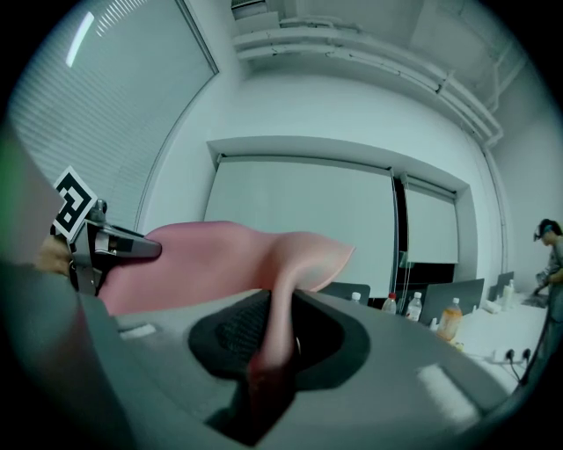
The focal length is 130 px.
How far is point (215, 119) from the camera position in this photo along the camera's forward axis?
0.796m

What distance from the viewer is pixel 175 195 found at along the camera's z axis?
63.6 centimetres

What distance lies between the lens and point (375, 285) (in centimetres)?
64.4

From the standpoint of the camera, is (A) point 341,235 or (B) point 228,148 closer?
(A) point 341,235

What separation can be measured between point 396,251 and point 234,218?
103.8 centimetres

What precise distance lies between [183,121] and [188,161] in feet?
0.799

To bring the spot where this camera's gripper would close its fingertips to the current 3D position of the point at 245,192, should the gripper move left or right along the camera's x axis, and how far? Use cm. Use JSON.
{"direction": "left", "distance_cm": 23.0}

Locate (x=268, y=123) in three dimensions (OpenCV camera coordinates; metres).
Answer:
(-0.088, -0.641, 0.741)

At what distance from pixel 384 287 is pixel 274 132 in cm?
115.8

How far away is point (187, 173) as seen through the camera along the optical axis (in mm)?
692

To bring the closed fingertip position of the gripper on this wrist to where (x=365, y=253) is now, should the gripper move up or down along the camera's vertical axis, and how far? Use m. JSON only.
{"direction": "down", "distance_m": 0.126}

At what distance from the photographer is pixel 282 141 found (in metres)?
0.747

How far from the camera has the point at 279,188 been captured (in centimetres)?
81.0

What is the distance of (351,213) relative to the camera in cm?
73.2

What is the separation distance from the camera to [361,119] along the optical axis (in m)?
0.687

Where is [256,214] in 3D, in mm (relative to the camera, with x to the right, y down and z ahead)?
(-159, -52, 800)

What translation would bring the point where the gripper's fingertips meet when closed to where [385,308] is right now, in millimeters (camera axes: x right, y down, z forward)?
(450, 315, 318)

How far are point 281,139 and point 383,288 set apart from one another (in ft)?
3.583

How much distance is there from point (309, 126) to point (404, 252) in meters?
1.027

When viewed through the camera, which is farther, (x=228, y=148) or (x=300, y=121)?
(x=228, y=148)

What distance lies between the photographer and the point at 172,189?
611 millimetres

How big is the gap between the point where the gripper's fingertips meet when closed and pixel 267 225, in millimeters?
678

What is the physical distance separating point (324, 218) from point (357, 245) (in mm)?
251

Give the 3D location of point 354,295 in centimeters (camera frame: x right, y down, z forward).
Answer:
(28.2, 28.5, 44.1)
